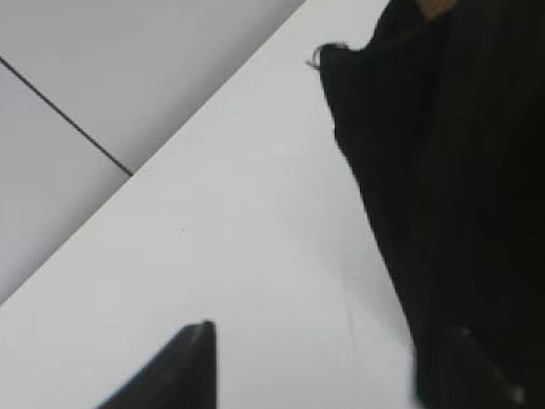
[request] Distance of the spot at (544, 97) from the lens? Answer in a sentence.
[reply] The distance from the camera to the spot at (544, 97) is 15 centimetres.
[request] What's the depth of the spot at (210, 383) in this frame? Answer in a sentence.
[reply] The photo places the spot at (210, 383) at a depth of 12 centimetres.
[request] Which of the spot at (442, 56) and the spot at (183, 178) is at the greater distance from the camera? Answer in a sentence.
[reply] Comparing how far the spot at (442, 56) and the spot at (183, 178) are from the camera, the farther is the spot at (183, 178).
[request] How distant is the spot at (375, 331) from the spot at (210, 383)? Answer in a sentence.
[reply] The spot at (375, 331) lies at a distance from the spot at (210, 383) of about 23 centimetres.
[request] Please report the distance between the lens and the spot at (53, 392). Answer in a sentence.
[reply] Looking through the camera, the spot at (53, 392) is about 42 centimetres away.
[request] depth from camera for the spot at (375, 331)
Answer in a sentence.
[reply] The photo places the spot at (375, 331) at a depth of 33 centimetres.
